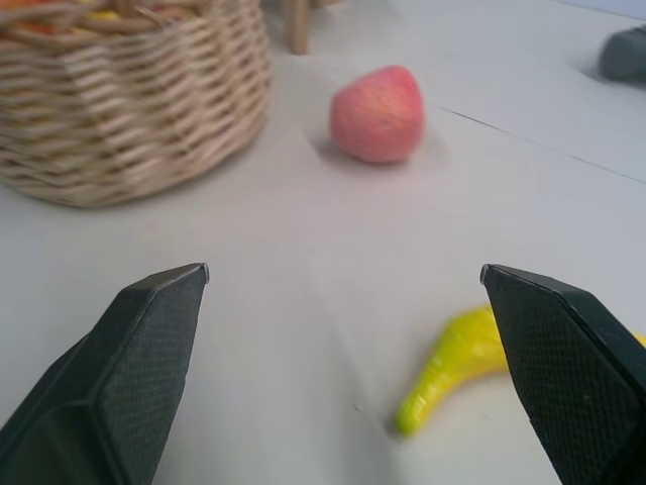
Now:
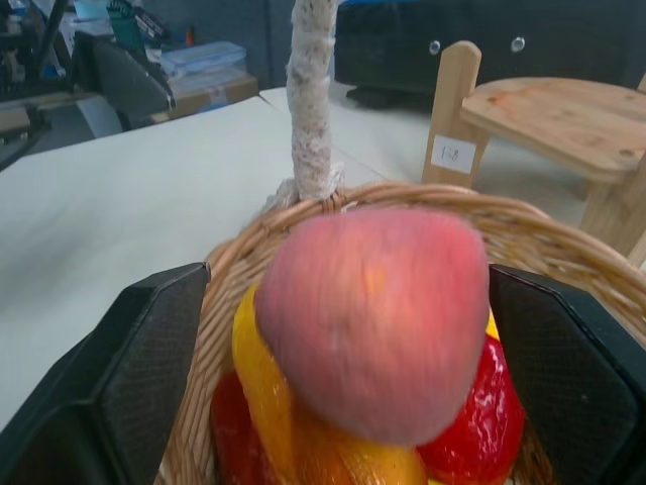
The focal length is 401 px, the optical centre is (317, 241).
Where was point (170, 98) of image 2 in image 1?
out of view
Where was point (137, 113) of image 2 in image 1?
out of view
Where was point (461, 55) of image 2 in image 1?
out of view
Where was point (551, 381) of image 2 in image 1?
on the gripper
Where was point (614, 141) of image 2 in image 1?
out of view
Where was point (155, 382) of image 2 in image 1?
on the gripper
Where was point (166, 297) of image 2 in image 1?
on the gripper
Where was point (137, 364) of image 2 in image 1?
on the gripper
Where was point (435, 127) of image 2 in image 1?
out of view
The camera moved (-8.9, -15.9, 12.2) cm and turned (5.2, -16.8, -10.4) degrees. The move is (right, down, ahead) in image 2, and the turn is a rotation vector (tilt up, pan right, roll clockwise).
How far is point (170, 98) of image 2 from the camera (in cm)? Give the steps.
Match in image 1: out of view, so can't triangulate
Depth by eye ≈ 17.1 cm
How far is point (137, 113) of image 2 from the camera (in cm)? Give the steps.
Match in image 1: out of view, so can't triangulate
Depth by eye ≈ 17.9 cm
